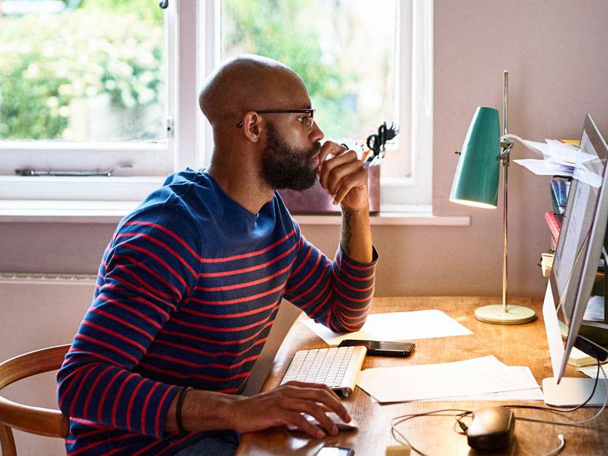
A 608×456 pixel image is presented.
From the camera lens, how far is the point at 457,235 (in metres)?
2.45

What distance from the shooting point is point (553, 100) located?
2380 millimetres

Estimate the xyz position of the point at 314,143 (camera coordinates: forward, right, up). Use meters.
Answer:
(1.86, 0.02, 0.17)

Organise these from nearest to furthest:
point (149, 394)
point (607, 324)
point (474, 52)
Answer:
point (149, 394) < point (607, 324) < point (474, 52)

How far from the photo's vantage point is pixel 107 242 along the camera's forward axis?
101 inches

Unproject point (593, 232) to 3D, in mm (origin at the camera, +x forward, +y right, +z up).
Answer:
(1213, 379, -6)

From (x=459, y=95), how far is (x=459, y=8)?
0.73ft

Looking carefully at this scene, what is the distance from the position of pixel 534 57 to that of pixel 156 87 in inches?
43.0

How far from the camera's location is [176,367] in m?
1.67

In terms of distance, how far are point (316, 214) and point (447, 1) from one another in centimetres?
65

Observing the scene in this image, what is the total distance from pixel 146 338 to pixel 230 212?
34cm

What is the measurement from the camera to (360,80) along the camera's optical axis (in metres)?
2.68

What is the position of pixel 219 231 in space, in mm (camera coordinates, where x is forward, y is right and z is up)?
(1699, -149, -5)

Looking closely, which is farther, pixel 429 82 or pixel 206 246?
pixel 429 82

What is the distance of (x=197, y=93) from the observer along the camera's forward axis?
8.83ft

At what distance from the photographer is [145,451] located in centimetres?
159

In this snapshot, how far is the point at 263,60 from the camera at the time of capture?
6.09 ft

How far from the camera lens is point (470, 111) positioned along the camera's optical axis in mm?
2412

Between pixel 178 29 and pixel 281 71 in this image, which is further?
pixel 178 29

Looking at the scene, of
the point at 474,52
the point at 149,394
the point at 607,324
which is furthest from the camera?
the point at 474,52

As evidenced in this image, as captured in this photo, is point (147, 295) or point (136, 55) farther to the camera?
point (136, 55)

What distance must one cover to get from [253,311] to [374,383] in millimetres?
270

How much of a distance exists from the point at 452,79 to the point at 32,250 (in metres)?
1.22
